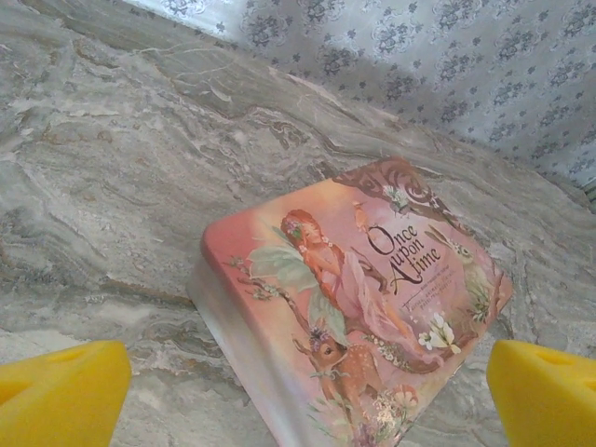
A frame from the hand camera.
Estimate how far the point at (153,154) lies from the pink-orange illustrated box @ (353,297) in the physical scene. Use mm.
244 mm
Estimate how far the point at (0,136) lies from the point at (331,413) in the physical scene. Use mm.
344 mm
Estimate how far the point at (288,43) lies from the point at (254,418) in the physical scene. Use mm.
485 mm
